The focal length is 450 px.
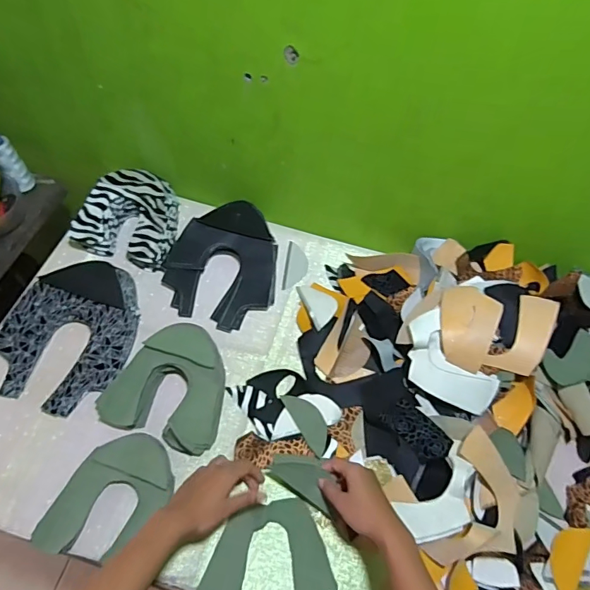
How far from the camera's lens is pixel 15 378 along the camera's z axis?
2.210ft

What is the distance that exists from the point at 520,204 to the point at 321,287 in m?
0.34

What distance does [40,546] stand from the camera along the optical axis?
566mm

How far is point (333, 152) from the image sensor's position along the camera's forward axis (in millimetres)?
701

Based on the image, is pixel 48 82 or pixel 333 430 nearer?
pixel 333 430

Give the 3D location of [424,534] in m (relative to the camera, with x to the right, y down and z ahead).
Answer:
(0.166, 0.306, 0.580)

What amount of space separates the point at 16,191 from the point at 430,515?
875 millimetres

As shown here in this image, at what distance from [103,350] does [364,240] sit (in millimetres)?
482

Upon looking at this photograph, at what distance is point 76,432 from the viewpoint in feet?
2.14

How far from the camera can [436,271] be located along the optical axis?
0.75m

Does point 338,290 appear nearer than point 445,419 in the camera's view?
No

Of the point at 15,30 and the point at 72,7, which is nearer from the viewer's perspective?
the point at 72,7

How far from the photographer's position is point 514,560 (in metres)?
0.58

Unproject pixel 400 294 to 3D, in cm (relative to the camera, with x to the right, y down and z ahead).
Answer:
(18.2, -0.1, 78.0)

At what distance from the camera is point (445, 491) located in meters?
0.60

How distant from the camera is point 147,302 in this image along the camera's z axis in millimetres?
769

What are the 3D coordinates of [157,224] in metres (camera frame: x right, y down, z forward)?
(-0.237, -0.121, 0.782)

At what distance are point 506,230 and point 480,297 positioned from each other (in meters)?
0.13

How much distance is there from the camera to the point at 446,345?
2.207 ft

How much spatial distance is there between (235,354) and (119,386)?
180mm

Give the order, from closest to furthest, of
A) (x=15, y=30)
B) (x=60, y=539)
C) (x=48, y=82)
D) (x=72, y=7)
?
(x=60, y=539), (x=72, y=7), (x=15, y=30), (x=48, y=82)

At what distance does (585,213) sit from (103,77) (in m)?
0.76

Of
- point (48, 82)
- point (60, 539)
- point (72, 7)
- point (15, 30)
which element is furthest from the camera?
point (48, 82)
